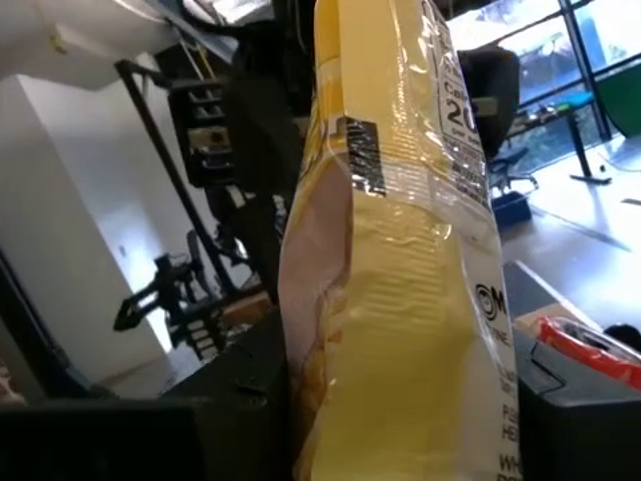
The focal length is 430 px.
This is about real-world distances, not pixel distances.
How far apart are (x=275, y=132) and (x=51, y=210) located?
4.453 metres

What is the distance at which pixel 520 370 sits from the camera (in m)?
0.065

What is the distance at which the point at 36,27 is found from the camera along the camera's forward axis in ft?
12.068

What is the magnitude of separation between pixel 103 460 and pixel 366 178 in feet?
0.162

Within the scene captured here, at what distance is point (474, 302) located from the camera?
0.065 m

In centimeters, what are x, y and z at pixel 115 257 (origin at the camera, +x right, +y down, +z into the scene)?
(-185.1, 15.0, 401.2)

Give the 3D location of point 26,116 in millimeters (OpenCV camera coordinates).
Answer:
(-2578, -1085, 3896)

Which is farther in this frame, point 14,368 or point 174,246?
point 174,246

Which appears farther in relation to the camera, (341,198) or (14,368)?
(14,368)

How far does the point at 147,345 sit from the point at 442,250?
448.5cm

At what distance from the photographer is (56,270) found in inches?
158.36

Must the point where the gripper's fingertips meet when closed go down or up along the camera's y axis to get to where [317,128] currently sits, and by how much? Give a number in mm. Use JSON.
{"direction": "up", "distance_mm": 38}

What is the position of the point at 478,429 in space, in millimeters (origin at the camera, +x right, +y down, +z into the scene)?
(22, 26, 59)

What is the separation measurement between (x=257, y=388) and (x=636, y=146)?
5.358 metres

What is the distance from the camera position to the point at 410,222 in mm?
67

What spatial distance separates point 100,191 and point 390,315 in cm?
456.9

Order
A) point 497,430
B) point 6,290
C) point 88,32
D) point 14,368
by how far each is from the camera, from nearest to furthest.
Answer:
1. point 497,430
2. point 6,290
3. point 14,368
4. point 88,32

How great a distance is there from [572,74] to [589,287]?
271.8 cm

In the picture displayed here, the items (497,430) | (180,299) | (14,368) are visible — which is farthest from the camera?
(14,368)

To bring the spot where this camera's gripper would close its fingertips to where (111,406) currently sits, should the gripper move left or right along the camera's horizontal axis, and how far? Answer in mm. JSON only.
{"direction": "left", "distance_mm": 32}

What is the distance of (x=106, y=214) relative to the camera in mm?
4087

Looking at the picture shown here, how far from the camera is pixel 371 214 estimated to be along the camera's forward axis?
6.6 centimetres

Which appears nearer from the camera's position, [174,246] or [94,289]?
[94,289]

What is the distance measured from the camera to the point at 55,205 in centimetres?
396.0

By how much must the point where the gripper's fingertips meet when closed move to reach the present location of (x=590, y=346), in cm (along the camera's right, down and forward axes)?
(28.2, 9.9, 35.3)

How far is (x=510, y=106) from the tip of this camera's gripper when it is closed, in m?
0.180

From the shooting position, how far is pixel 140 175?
180.59 inches
